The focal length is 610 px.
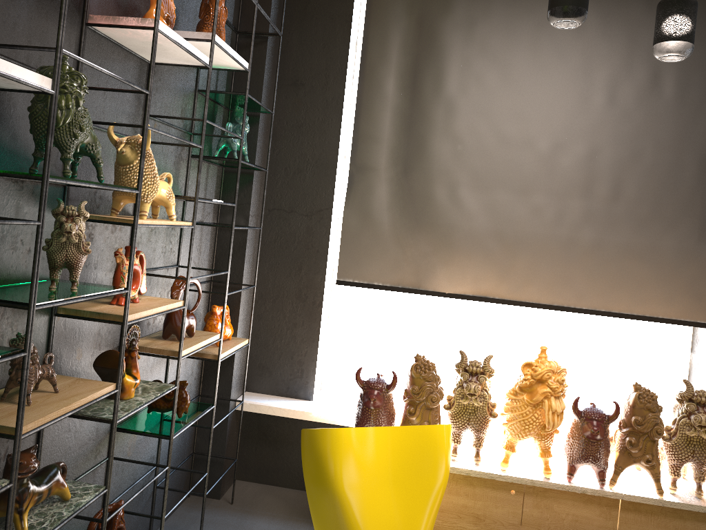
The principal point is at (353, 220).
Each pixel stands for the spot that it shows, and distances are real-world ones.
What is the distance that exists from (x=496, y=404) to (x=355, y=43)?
2.40m

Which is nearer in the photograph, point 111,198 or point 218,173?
point 111,198

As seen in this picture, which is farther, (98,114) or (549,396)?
(549,396)

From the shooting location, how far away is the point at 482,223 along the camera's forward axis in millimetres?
3676

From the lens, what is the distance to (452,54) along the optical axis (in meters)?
3.71

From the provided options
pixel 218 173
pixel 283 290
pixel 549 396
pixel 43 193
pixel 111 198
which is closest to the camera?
pixel 43 193

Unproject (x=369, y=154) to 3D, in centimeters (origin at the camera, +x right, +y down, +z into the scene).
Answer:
(10, -41, 380)

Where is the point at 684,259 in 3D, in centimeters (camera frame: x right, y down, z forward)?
(192, 23, 353)

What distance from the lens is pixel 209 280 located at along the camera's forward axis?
3548mm

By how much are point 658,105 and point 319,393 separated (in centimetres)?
273

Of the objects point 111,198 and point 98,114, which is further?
point 111,198

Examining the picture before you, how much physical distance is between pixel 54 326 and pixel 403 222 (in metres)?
2.16

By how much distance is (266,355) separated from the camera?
12.7ft

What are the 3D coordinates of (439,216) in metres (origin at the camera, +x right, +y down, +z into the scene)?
(0.52, -0.03, 3.69)

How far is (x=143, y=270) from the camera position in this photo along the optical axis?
2424mm

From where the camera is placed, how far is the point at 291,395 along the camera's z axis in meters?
3.83

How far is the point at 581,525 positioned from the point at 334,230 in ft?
6.96

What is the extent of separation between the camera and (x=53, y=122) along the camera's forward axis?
1576 millimetres

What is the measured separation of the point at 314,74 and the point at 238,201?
3.13 ft

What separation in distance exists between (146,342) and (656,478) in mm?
2482

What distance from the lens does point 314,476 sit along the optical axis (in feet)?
7.81

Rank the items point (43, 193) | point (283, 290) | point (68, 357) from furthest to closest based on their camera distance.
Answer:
point (283, 290), point (68, 357), point (43, 193)

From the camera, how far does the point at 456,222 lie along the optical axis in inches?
145
